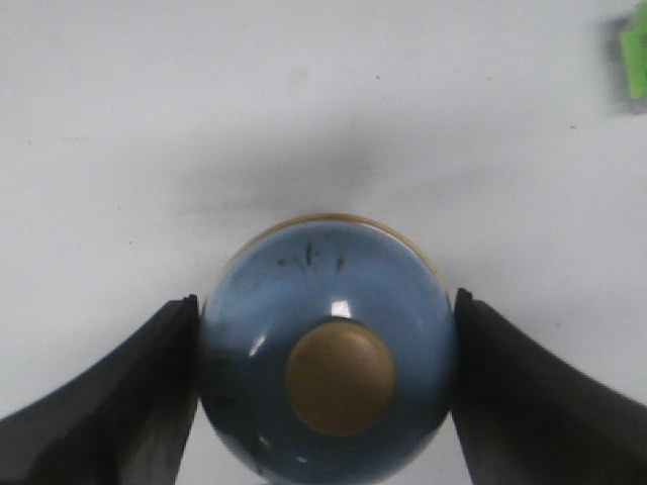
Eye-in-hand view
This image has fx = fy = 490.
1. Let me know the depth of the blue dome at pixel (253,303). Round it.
Approx. 4 in.
